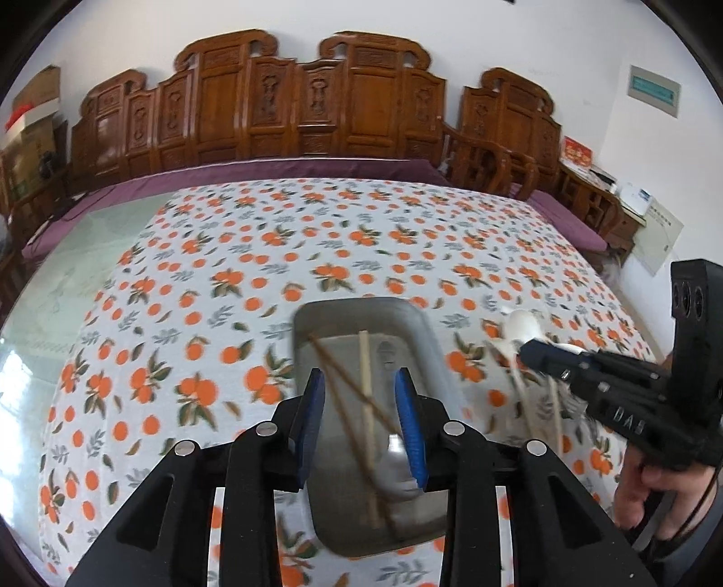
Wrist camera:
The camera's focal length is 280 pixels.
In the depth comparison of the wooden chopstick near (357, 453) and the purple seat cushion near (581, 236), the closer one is the wooden chopstick.
